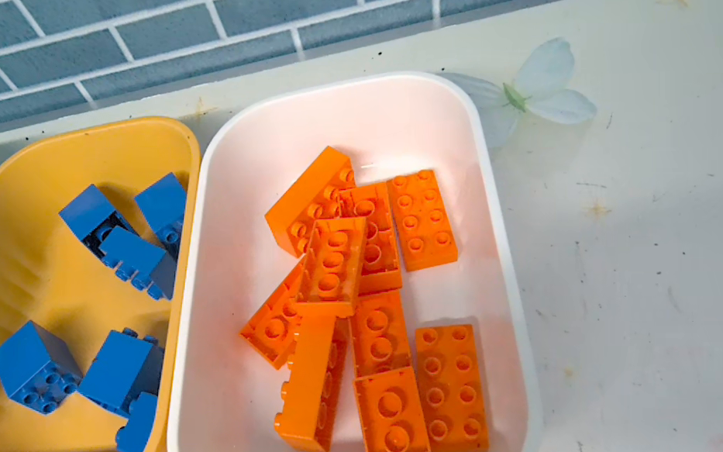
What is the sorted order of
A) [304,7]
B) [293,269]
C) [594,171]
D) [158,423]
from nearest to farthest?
[158,423]
[293,269]
[594,171]
[304,7]

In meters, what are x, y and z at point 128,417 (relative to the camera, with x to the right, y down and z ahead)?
(-0.134, 0.104, 0.282)

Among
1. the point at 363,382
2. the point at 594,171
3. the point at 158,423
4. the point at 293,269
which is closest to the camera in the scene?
the point at 158,423

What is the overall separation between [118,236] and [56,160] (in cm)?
7.8

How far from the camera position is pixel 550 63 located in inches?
16.30

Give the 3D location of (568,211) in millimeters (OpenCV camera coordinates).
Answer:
(127, -6, 343)

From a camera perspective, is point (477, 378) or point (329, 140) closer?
point (477, 378)

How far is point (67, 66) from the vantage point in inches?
19.23

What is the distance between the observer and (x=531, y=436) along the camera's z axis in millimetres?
207

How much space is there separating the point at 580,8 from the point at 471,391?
0.310 meters

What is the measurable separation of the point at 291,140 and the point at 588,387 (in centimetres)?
22.8

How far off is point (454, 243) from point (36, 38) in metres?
0.407

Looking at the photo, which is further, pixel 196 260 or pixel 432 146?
pixel 432 146

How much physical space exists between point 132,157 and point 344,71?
0.181 meters

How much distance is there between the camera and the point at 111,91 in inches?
20.31

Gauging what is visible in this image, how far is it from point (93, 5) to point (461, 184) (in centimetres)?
34.4

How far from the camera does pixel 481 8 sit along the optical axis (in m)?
0.485

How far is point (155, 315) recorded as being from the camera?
1.123 feet

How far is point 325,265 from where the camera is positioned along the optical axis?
301 millimetres

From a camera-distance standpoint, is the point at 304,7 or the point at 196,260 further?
the point at 304,7

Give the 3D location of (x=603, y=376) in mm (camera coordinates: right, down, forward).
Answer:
(126, 75, 283)

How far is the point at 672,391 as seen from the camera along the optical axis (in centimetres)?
27.4

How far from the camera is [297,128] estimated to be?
0.355 meters
